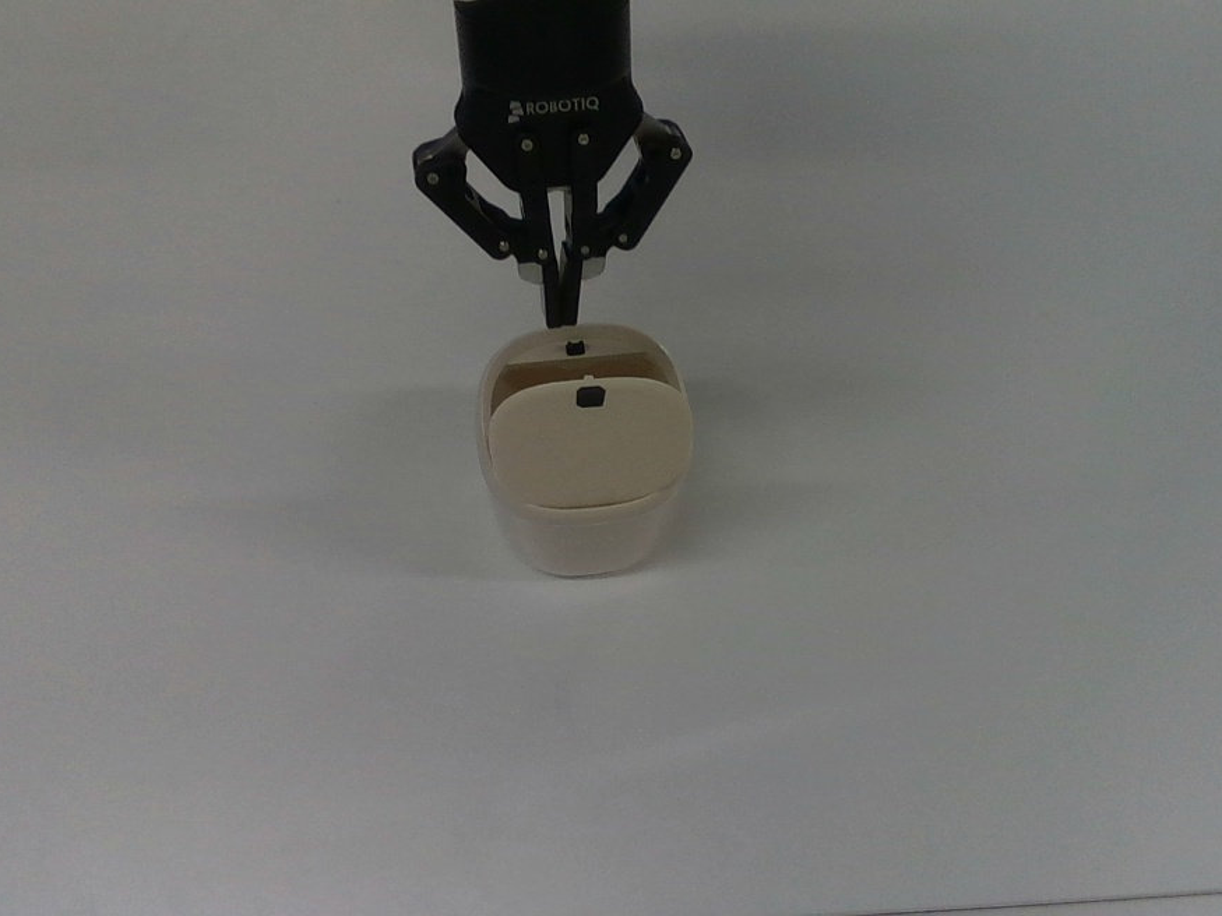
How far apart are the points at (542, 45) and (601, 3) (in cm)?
2.9
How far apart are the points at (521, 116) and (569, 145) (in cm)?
2.5
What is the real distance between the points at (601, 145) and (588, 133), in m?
0.01
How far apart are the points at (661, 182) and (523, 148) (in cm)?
6.8
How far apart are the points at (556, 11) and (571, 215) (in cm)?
10.2
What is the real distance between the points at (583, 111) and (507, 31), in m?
0.06
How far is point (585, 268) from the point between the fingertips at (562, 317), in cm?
3.3
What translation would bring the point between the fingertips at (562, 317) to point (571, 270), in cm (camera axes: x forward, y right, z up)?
-2.7, 0.6, 2.1
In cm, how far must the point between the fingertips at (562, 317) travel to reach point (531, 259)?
4.5
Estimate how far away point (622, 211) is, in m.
0.58
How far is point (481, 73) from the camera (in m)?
0.52
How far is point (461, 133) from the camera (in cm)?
54.7
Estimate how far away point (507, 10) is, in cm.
49.6
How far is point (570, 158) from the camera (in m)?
0.56
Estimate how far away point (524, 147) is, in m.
0.55
